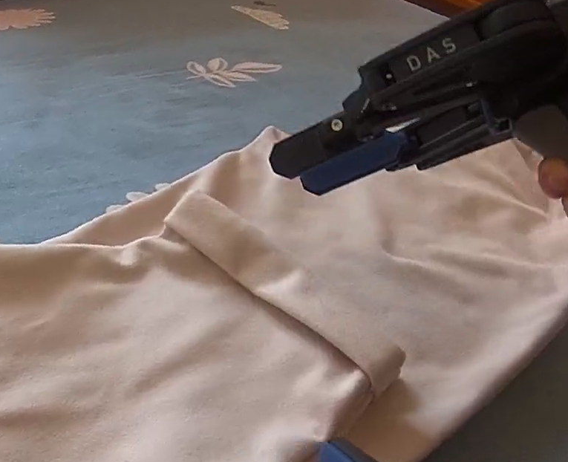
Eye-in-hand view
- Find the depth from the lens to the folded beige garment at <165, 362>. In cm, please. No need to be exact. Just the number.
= 24
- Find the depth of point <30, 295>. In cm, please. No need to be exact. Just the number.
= 25
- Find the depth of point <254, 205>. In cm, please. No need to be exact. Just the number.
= 38
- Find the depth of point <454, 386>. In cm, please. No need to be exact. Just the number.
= 27
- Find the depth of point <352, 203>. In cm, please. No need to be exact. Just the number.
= 40
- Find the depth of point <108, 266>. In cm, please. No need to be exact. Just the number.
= 28
